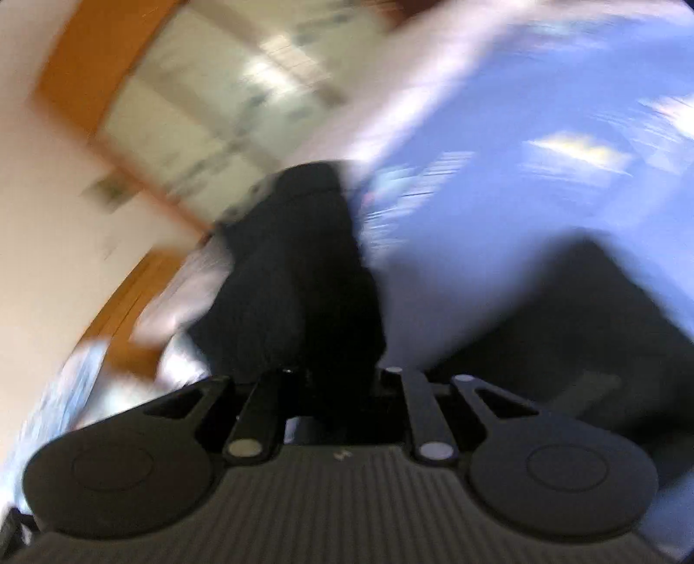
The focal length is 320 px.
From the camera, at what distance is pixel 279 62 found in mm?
1772

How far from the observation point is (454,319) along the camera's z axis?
0.315m

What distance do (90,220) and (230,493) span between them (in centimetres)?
213.7

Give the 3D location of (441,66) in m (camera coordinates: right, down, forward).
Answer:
(0.261, -0.539, 0.655)

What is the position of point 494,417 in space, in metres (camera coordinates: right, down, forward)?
(0.036, 0.032, 0.063)

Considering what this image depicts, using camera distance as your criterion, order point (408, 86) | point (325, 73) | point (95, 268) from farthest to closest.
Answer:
1. point (325, 73)
2. point (95, 268)
3. point (408, 86)

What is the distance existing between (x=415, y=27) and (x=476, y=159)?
0.915 metres

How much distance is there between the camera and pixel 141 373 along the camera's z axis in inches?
42.83

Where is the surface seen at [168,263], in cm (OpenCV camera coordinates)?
(-99.2, -9.6, 170.0)

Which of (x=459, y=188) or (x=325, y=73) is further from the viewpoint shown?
(x=325, y=73)

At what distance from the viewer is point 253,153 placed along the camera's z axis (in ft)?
6.832

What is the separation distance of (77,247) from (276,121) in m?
1.500

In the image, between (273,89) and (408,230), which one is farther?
(273,89)

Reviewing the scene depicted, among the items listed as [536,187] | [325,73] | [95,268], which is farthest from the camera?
[325,73]

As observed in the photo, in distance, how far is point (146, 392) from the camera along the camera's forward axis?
81.3 centimetres

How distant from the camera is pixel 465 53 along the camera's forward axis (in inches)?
24.95

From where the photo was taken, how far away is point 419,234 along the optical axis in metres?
0.459

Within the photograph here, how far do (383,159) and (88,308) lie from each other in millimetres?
1444

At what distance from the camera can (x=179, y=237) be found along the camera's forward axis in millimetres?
2086

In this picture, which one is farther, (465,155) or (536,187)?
(465,155)

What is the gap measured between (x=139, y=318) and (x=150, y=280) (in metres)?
0.353

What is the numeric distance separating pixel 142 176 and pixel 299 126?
1.247 metres

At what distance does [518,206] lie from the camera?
32.5 cm
